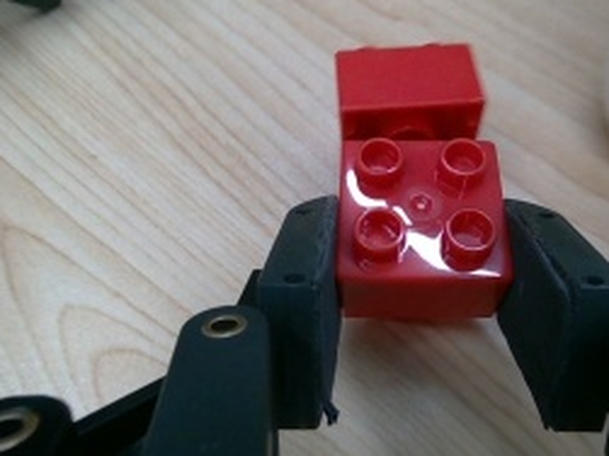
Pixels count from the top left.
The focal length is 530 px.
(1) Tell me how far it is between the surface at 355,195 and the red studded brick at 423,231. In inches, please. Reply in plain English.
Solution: As the crow flies, the surface at 355,195 to the red studded brick at 423,231 is 0.5in.
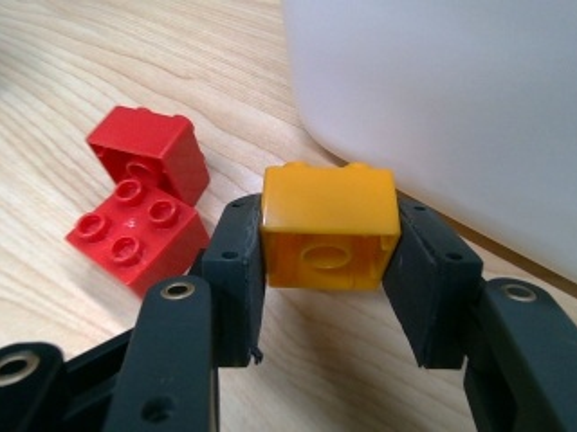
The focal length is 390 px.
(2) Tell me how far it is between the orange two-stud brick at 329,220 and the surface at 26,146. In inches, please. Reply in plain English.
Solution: As the crow flies, the orange two-stud brick at 329,220 to the surface at 26,146 is 6.5in.
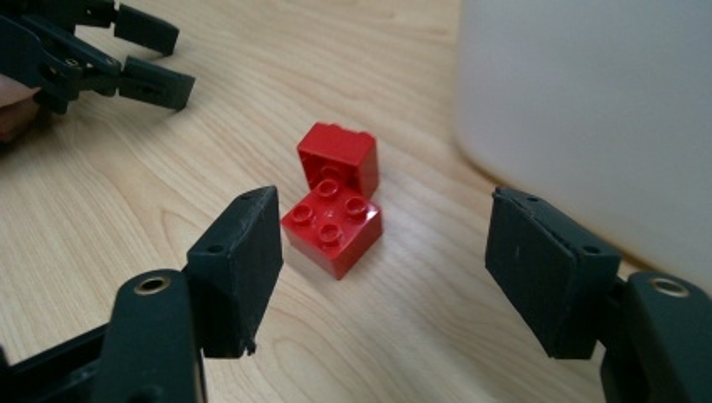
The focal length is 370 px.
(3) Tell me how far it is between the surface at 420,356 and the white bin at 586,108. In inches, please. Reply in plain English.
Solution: As the crow flies, the surface at 420,356 to the white bin at 586,108 is 4.0in.
